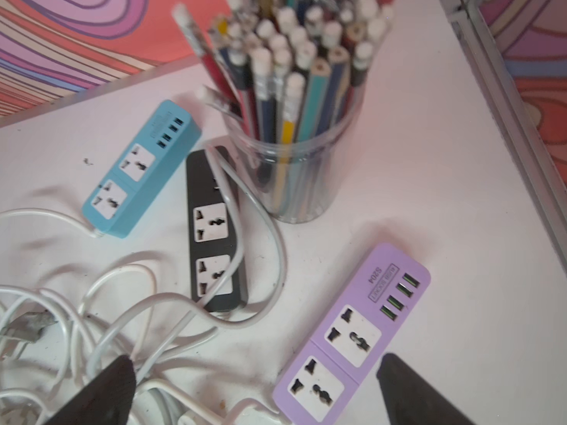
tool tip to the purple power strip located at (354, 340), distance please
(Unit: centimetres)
14.9 cm
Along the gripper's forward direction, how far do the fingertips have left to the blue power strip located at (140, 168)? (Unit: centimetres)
22.8 cm
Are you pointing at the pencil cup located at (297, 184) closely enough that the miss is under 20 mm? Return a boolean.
False
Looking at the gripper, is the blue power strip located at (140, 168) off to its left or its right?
Left
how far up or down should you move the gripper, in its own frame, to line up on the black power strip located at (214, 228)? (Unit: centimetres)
3.3 cm down
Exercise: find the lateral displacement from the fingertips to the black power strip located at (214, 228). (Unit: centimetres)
4.3 cm left
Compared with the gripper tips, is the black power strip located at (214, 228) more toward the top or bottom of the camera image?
Top
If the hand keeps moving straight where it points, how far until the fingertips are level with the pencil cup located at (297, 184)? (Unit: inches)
4.5 in
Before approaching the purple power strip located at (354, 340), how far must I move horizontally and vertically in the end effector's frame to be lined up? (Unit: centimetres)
8.1 cm right / 8.8 cm down
